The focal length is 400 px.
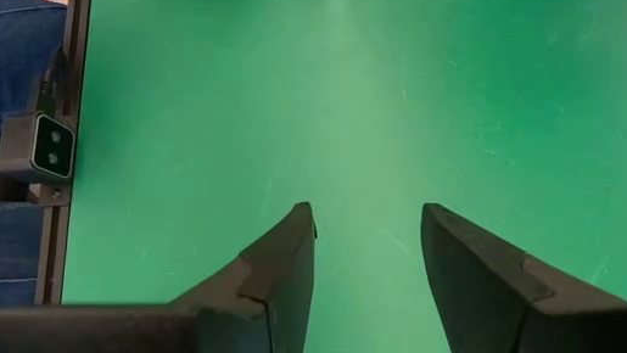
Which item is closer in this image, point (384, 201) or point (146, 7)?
point (384, 201)

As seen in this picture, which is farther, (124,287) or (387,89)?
(387,89)

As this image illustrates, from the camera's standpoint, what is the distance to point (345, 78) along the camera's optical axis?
0.375 metres

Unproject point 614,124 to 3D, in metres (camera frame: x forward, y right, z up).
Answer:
(0.373, 0.297, 0.051)

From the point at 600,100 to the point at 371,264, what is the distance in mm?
286

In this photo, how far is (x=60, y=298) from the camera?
0.319 meters

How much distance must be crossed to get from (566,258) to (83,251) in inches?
16.20

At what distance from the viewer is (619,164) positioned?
1.190 feet

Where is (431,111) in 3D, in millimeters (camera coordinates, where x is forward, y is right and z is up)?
(369, 113, 62)

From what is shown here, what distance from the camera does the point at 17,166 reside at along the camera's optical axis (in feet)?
0.942

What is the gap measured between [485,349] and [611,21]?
48.3cm

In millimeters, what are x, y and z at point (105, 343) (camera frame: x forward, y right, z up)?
(35, -18, -15)

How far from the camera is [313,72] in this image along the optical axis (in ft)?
1.233

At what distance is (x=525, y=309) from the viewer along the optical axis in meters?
0.058

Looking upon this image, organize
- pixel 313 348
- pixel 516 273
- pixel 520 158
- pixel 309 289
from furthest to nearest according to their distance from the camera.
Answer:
1. pixel 520 158
2. pixel 313 348
3. pixel 309 289
4. pixel 516 273

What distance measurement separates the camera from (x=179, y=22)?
385mm

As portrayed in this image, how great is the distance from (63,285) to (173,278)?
0.086 metres

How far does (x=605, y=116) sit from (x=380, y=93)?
8.93 inches

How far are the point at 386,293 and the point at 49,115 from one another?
315 millimetres

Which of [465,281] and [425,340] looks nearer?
[465,281]

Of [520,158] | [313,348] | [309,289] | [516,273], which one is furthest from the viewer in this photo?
[520,158]

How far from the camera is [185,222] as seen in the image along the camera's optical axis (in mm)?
337

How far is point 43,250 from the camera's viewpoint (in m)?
0.326
